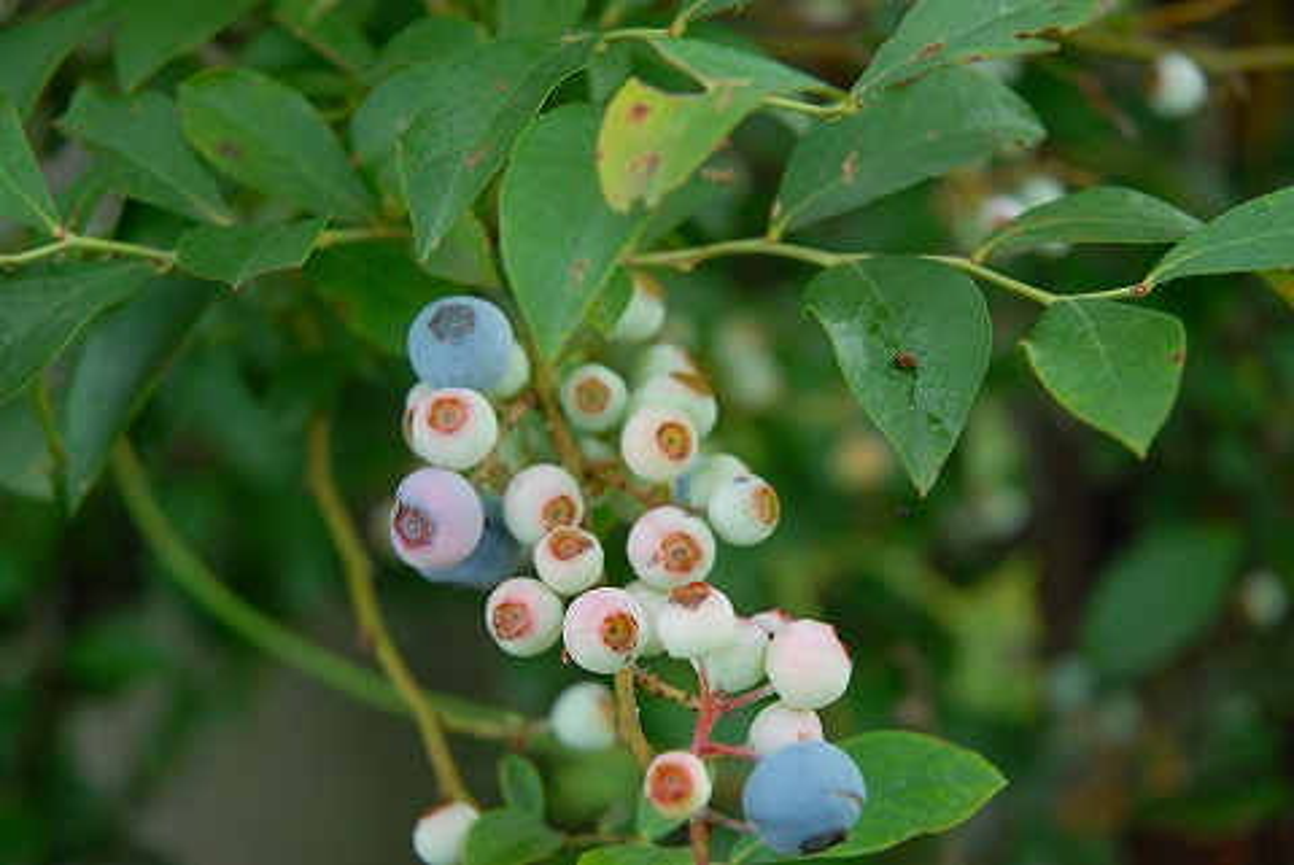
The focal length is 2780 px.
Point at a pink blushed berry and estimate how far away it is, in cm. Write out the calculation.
Location: (435, 518)
Endpoints: (421, 569), (443, 470)
Size in the image = √((443 − 421)² + (569 − 470)²) = 101 px
Physical size ≈ 1.2 cm
Depth = focal length × physical size / size in the image = 2780 × 1.2 / 101 = 33.0 cm
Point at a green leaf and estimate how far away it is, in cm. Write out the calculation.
Location: (899, 144)
Endpoints: (777, 195), (1020, 98)
Size in the image = √((1020 − 777)² + (195 − 98)²) = 262 px
Physical size ≈ 3.5 cm
Depth = focal length × physical size / size in the image = 2780 × 3.5 / 262 = 37.1 cm
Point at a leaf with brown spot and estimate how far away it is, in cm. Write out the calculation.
Location: (664, 138)
Endpoints: (599, 179), (750, 87)
Size in the image = √((750 − 599)² + (179 − 87)²) = 177 px
Physical size ≈ 1.9 cm
Depth = focal length × physical size / size in the image = 2780 × 1.9 / 177 = 29.8 cm
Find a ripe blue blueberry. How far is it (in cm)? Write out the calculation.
Location: (804, 798)
Endpoints: (750, 823), (858, 772)
Size in the image = √((858 − 750)² + (823 − 772)²) = 119 px
Physical size ≈ 1.3 cm
Depth = focal length × physical size / size in the image = 2780 × 1.3 / 119 = 30.4 cm
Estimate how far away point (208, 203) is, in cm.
37.5
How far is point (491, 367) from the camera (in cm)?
34.3
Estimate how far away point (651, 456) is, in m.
0.34
